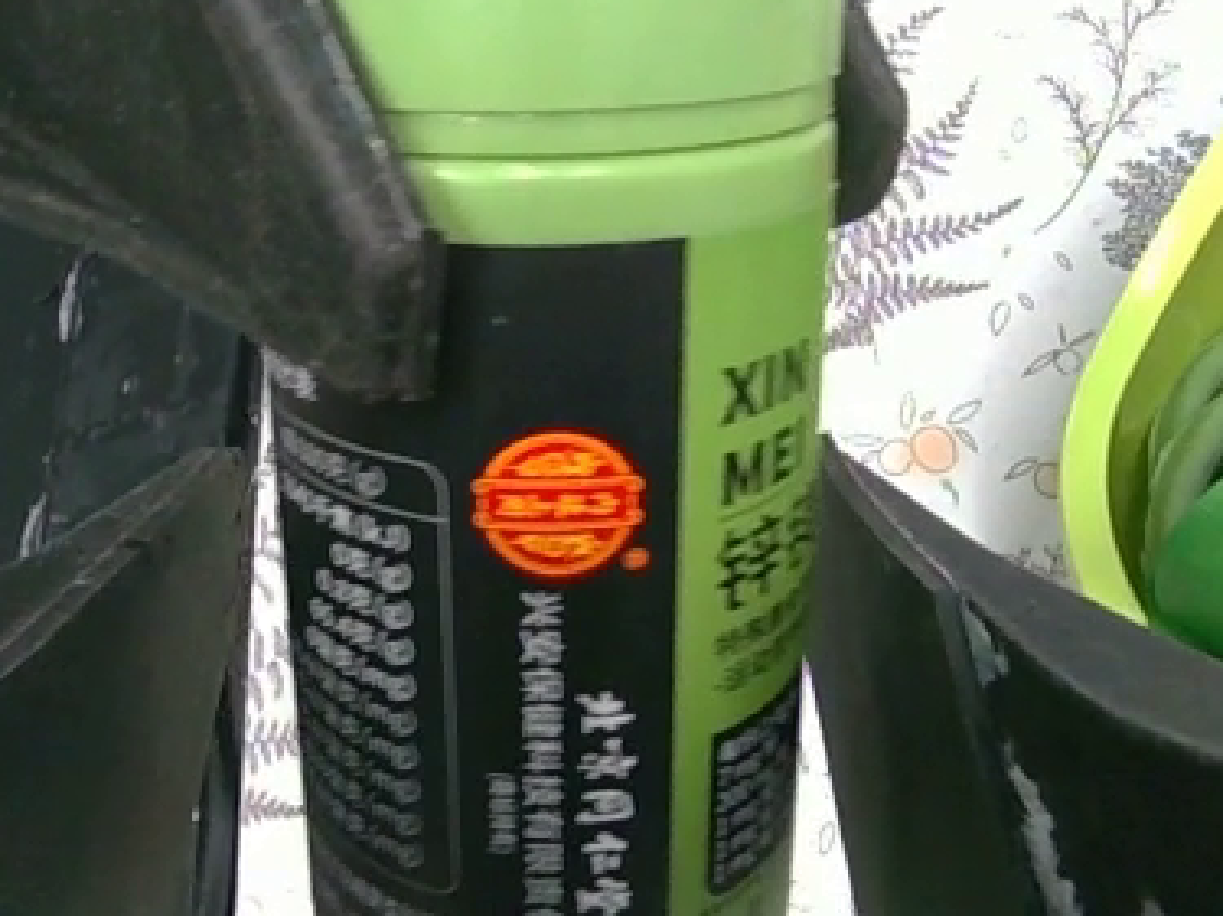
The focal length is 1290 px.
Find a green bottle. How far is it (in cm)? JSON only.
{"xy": [552, 555], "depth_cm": 9.6}
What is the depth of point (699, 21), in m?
0.087
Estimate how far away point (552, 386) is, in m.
0.092
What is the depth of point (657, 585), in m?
0.099
